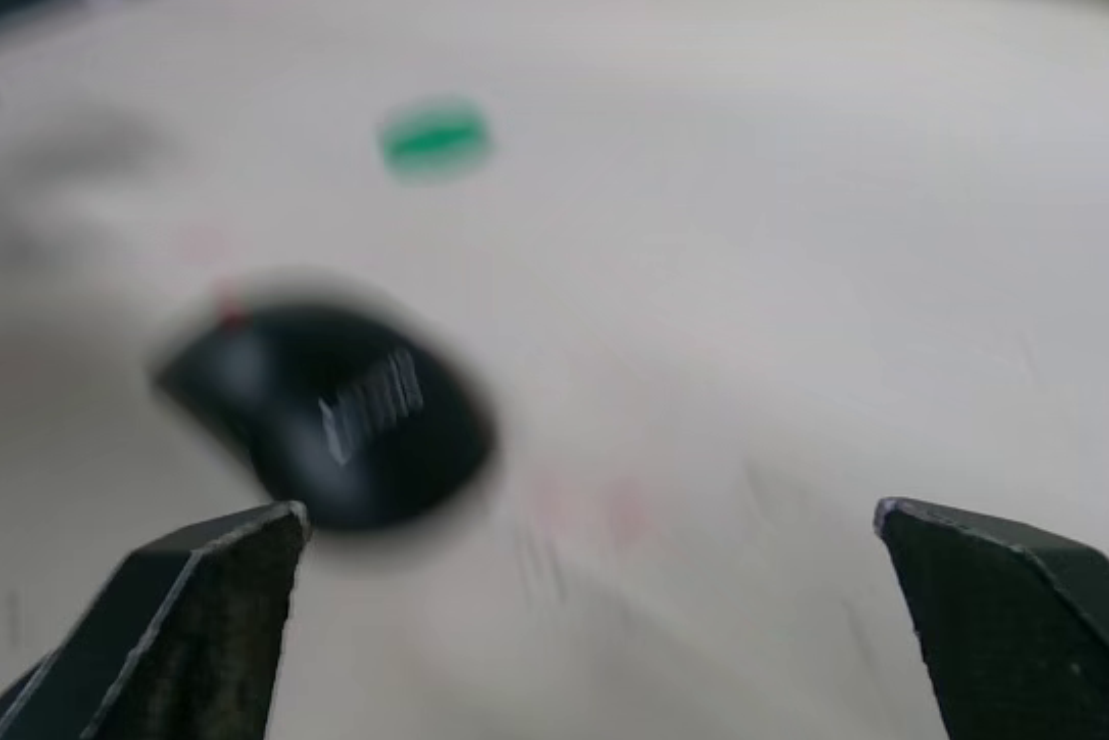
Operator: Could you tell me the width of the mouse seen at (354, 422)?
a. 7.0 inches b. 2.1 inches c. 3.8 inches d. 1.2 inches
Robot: b
